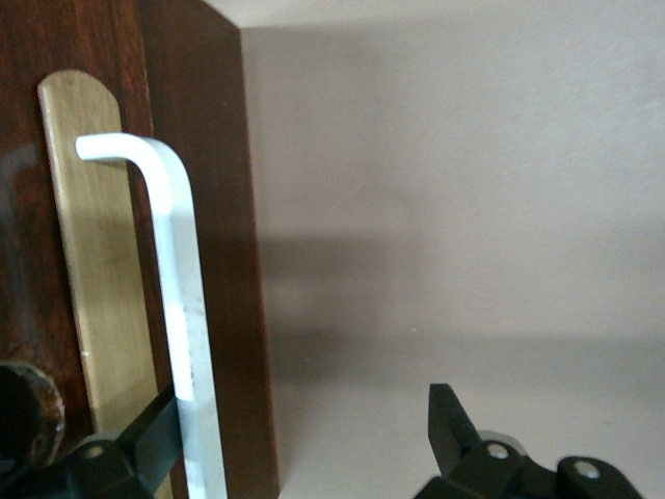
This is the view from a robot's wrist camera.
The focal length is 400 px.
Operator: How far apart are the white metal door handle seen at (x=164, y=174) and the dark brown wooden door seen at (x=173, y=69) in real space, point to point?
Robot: 9.2 cm
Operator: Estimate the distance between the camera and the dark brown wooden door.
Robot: 18.6 cm
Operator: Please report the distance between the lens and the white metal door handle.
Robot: 12.2 cm
